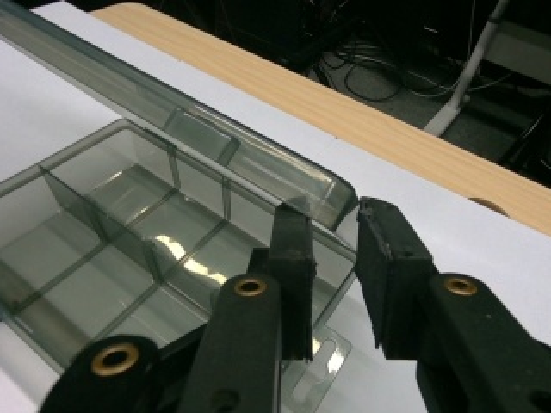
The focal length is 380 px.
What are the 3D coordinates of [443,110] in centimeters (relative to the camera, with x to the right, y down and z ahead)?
(69.5, -39.5, 149.7)

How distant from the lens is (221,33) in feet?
5.112

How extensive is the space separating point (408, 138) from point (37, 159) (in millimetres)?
337

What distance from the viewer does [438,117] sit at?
4.810ft

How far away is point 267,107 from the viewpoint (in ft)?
1.205

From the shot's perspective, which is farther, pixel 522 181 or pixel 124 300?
pixel 522 181

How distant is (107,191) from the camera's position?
0.281 m

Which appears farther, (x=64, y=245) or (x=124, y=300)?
(x=64, y=245)

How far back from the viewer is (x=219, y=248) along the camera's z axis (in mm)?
253

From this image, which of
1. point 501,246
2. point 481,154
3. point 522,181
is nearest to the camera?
point 501,246

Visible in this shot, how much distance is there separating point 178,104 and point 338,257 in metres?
0.140

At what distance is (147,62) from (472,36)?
5.239ft

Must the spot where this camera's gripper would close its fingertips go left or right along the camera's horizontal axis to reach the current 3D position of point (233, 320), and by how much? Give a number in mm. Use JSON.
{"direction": "left", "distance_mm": 24}

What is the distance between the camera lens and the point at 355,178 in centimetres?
30.9

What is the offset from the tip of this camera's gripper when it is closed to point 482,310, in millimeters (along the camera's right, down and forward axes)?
(18, 11, -51)

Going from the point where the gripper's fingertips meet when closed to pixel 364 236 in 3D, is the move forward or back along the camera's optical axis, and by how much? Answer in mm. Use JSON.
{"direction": "back", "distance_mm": 21}

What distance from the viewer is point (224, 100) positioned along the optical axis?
36.9 centimetres

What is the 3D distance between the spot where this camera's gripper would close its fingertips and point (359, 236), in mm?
17

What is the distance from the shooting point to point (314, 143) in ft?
1.099

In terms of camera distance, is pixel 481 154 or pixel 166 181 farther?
pixel 481 154

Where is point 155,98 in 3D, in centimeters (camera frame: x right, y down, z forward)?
(-3.5, -3.2, 11.3)

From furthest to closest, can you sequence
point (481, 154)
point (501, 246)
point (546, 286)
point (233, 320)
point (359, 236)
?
point (481, 154)
point (501, 246)
point (546, 286)
point (359, 236)
point (233, 320)

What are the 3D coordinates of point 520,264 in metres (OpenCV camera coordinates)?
(0.178, 0.042, 0.258)

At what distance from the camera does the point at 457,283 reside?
0.069m

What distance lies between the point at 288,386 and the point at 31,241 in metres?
0.190

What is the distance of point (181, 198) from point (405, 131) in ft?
0.815
